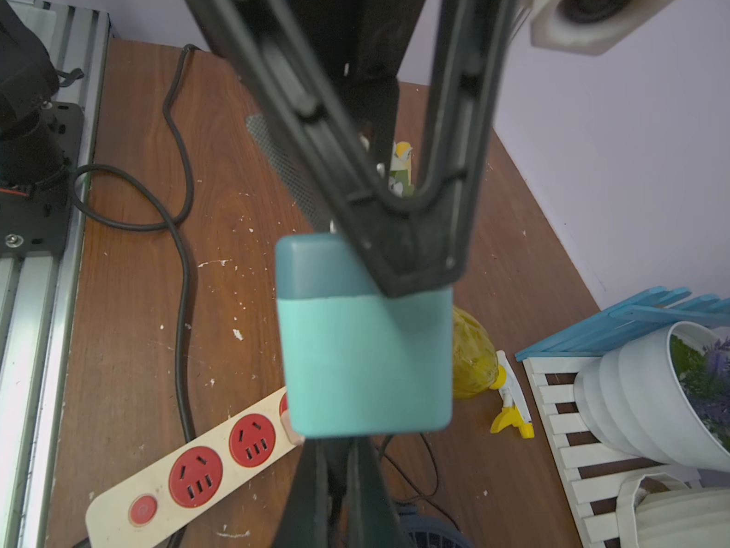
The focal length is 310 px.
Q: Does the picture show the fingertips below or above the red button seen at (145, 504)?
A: In the picture, the fingertips are above the red button seen at (145, 504).
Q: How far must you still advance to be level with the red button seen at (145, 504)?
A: Looks like 64 millimeters.
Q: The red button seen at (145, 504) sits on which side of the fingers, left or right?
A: Confirmed: left.
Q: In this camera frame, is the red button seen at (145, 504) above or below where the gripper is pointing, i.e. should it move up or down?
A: Down.
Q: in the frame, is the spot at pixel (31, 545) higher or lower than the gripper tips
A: In the frame, the spot at pixel (31, 545) appears lower than the gripper tips.
